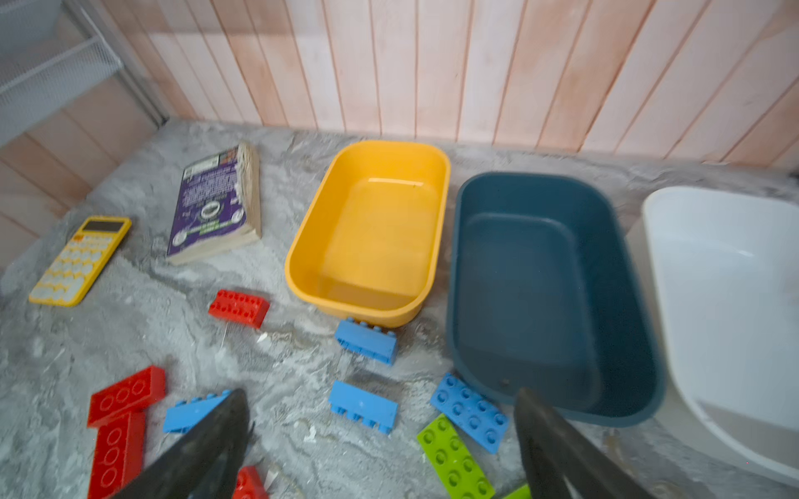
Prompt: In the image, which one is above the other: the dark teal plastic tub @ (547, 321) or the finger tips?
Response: the dark teal plastic tub @ (547, 321)

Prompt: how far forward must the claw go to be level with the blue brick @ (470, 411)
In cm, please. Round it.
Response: approximately 10 cm

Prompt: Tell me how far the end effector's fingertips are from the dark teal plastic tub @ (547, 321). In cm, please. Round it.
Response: approximately 28 cm

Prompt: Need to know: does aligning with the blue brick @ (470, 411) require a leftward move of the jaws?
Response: nope

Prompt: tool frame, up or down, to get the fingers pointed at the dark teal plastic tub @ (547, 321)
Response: down

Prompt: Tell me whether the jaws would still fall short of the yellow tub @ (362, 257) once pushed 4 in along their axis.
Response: yep

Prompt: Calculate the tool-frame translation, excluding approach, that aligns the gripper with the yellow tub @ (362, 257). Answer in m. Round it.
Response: left: 0.02 m; down: 0.09 m

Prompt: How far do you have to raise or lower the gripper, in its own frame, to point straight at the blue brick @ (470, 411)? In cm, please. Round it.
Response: down: 15 cm

